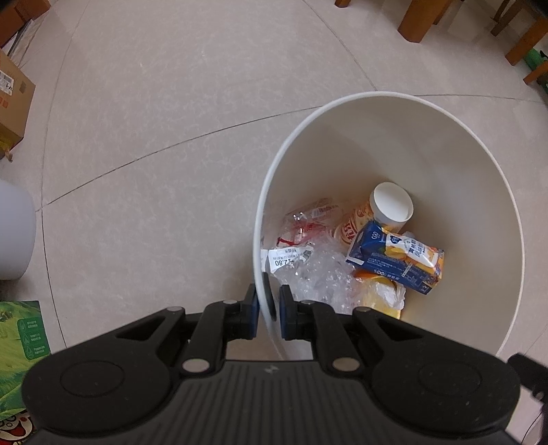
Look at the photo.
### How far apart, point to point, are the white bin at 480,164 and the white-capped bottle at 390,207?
approximately 0.10 meters

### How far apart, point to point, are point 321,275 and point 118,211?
approximately 0.33 meters

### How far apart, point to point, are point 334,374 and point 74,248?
approximately 0.47 meters

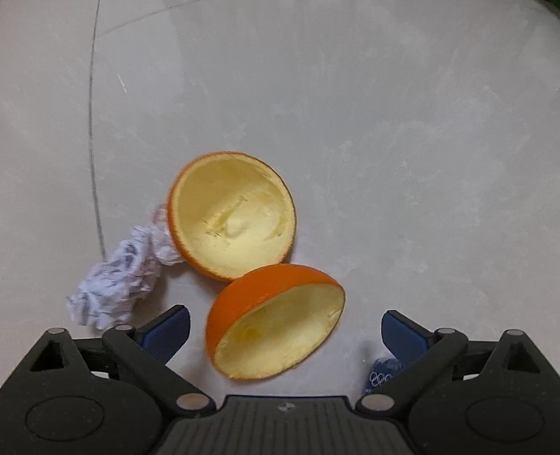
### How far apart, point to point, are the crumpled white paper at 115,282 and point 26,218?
approximately 0.13 meters

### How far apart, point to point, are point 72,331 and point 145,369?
approximately 0.16 meters

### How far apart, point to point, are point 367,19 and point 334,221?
approximately 0.29 meters

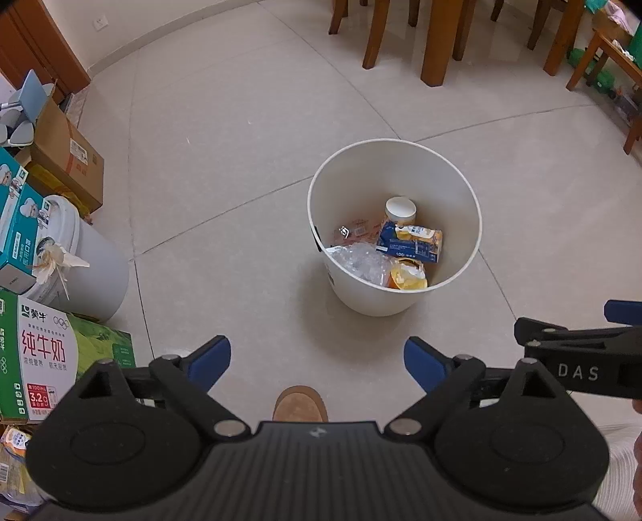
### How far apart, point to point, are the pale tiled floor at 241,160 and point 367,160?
approximately 0.41 meters

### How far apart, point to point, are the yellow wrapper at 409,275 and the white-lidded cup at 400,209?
approximately 0.11 meters

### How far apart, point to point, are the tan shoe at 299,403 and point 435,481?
approximately 0.47 meters

